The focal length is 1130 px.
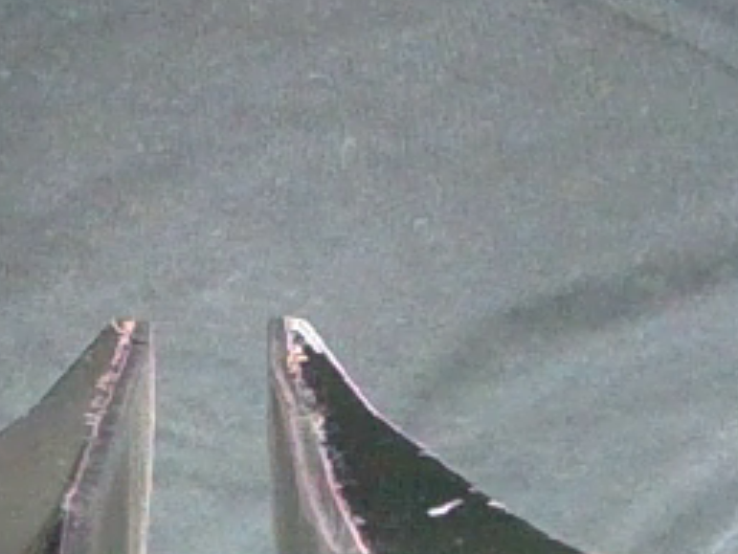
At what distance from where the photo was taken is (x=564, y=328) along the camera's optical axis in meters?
0.308

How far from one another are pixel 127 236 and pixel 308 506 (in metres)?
0.175

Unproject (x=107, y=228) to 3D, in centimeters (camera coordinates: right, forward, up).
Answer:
(-5.9, 24.9, 1.1)

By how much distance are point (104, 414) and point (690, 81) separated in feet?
0.679

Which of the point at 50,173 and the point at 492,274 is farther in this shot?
the point at 492,274

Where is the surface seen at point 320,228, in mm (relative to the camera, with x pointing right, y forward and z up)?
(-12, 267, 12)

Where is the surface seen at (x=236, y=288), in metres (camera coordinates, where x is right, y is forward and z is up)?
(-0.032, 0.269, -0.003)

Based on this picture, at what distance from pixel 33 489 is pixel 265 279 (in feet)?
0.604

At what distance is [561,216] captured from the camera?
0.288 metres

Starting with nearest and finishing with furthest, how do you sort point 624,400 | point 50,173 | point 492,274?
point 50,173 < point 492,274 < point 624,400

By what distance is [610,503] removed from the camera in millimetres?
353

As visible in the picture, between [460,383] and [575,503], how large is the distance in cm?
6.7

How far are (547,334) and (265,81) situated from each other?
0.111m

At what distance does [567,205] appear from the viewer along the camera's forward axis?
0.938 feet

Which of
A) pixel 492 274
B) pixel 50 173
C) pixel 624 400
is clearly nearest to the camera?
pixel 50 173

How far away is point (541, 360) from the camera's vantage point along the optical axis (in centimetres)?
31.2

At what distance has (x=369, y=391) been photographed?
301 mm

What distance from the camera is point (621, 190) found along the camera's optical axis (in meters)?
0.289

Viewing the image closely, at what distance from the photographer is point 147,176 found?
0.245 meters

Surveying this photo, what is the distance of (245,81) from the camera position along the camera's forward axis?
0.788 ft

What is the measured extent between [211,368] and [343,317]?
35 mm
